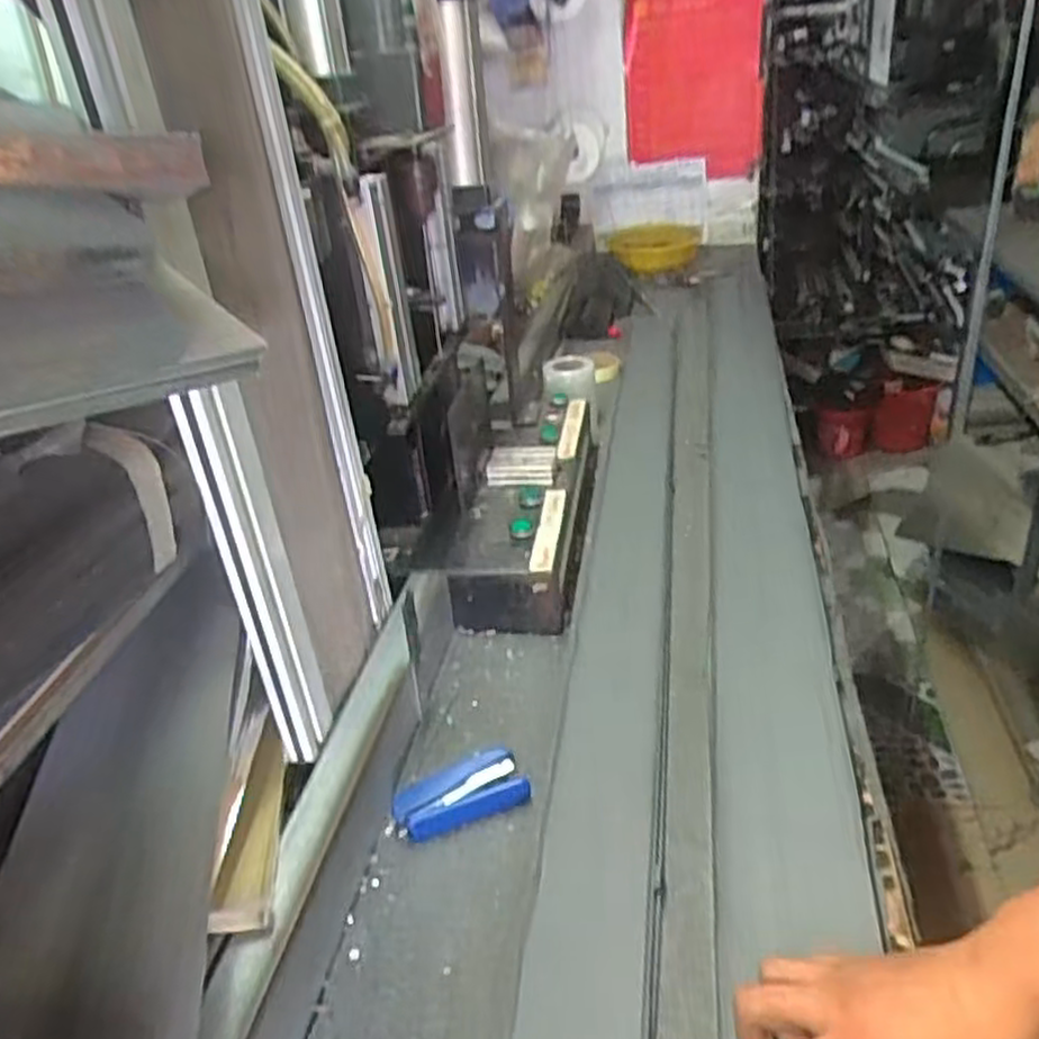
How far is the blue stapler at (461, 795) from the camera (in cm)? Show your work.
Opposite edges: (394, 826), (528, 777)
True size ≈ 11.8 cm
Apparent size = √((528 − 394)² + (826 − 777)²) = 143 px
Focal length ≈ 830 px
Distance = focal length × true size / apparent size = 830 × 11.8 / 143 = 68.5 cm
